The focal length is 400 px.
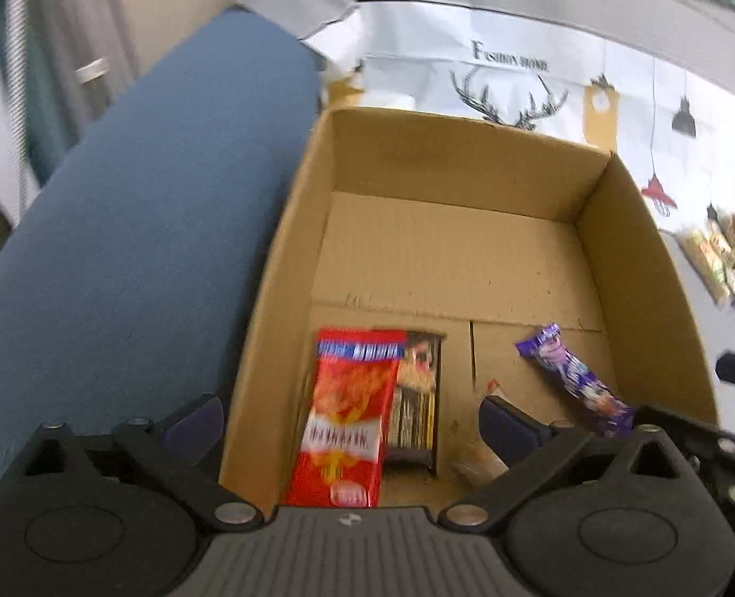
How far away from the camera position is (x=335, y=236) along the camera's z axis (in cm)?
35.6

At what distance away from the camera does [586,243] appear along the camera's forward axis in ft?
1.17

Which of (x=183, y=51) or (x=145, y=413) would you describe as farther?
(x=183, y=51)

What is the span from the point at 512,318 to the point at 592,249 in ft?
0.40

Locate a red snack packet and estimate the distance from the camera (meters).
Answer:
[346,418], 0.248 meters

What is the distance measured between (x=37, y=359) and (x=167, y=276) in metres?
0.09

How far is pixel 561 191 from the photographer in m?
0.35

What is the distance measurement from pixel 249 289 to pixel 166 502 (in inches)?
7.36

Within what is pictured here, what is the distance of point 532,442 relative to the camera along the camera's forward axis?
3.86 inches

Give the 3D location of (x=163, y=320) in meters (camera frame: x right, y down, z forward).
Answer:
(-0.104, 0.011, 0.182)

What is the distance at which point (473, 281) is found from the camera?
1.113ft

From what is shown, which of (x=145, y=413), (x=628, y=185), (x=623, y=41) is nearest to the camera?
(x=145, y=413)

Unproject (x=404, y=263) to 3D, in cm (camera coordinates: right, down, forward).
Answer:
(3.3, -3.0, 34.6)

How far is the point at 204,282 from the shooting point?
8.18 inches

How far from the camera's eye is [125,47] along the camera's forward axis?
610mm

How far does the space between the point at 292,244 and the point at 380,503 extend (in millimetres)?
177

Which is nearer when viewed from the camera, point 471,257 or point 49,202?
point 49,202

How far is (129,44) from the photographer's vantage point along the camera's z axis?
623mm

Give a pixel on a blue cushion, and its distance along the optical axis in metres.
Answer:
(126, 225), 0.194 metres

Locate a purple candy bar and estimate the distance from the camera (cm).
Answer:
[571, 379], 26.6 cm

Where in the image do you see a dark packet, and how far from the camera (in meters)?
(418, 405), 0.257 meters

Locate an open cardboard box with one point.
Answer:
(635, 246)
